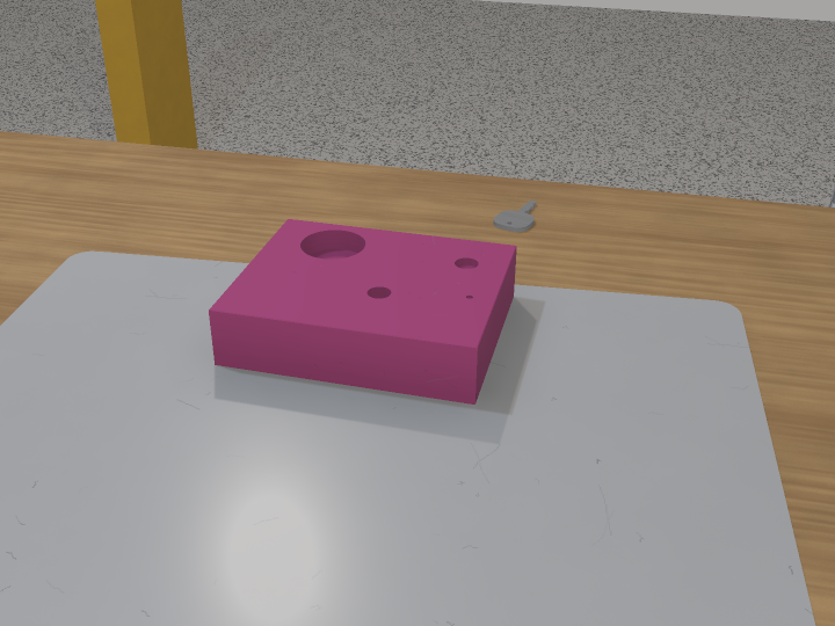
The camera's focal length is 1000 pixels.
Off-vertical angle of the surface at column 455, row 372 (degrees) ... 0 deg
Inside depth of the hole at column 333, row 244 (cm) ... 1.4 cm
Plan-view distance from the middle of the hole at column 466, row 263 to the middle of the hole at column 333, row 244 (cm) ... 8.7 cm
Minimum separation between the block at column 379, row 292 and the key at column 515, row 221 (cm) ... 9.7 cm
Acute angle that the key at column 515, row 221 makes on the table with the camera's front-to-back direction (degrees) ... 28 deg
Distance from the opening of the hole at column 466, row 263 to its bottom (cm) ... 0.5 cm
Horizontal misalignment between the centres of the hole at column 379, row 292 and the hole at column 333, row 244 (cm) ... 7.0 cm
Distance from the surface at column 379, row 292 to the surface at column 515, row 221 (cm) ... 19.1 cm
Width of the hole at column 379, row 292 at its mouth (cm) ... 1.4 cm
